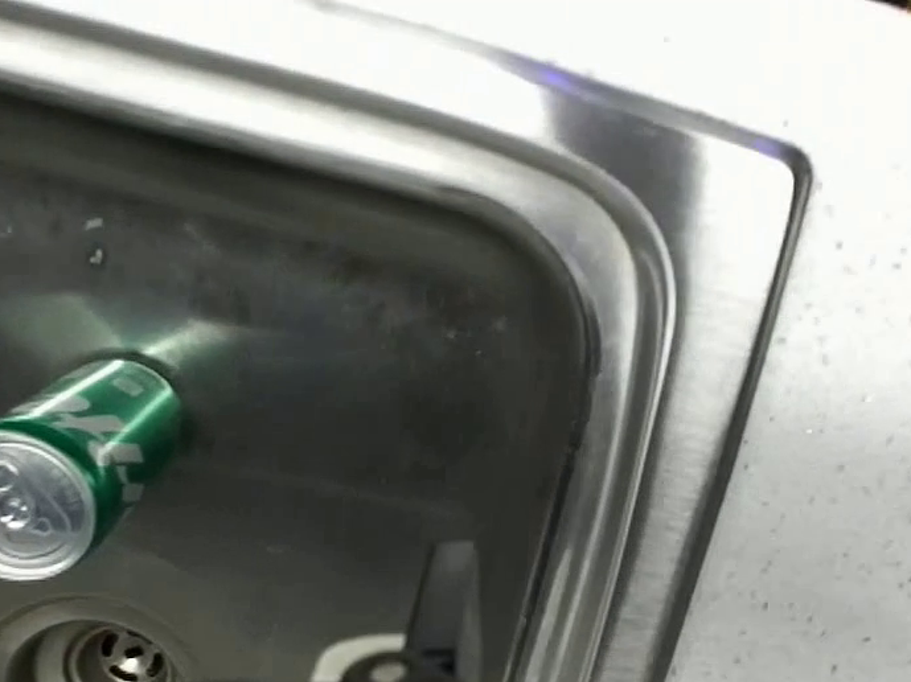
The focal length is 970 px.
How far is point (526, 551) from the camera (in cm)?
34.9
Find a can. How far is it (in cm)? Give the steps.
Position in the image: (39, 480)
Edge pixels: (22, 405), (102, 538)
Size in the image = sqrt((102 - 22)^2 + (538 - 405)^2) = 155 px
Real size: about 5.7 cm
Depth = focal length * real size / size in the image = 970 * 5.7 / 155 = 35.7 cm
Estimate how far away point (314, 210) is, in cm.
39.8
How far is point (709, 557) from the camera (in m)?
0.328
